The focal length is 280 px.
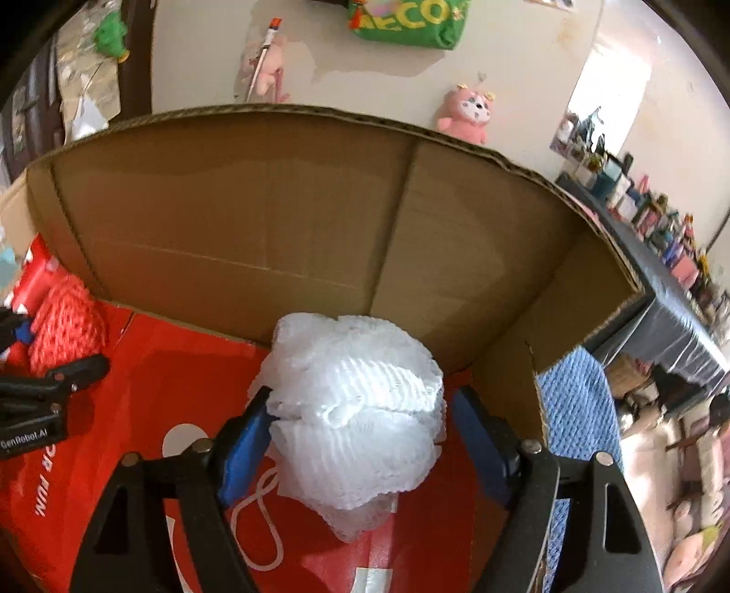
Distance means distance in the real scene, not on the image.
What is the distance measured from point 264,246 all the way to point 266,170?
1.32 inches

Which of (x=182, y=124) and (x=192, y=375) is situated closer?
(x=182, y=124)

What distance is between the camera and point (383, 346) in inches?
4.27

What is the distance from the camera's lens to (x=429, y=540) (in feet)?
0.36

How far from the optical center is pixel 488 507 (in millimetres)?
96

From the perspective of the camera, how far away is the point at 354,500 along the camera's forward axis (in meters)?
0.08

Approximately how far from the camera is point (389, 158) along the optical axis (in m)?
0.07

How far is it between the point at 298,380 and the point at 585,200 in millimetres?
985

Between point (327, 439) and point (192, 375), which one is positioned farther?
point (192, 375)

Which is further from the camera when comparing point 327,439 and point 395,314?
point 395,314

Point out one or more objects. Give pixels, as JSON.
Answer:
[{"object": "pink sleeve", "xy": [69, 324]}, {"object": "cluttered shelf", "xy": [662, 228]}, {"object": "white mesh bath pouf", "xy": [361, 419]}]

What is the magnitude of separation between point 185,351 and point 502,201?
186mm

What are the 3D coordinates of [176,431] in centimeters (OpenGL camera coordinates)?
(-10.7, -6.5, -12.2)

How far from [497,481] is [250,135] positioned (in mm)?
130

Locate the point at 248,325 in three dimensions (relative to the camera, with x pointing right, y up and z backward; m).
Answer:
(-0.068, -0.005, -0.152)

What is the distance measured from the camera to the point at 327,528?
0.366 feet

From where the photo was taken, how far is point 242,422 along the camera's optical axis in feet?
0.28

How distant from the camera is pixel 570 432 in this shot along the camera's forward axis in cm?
16.8
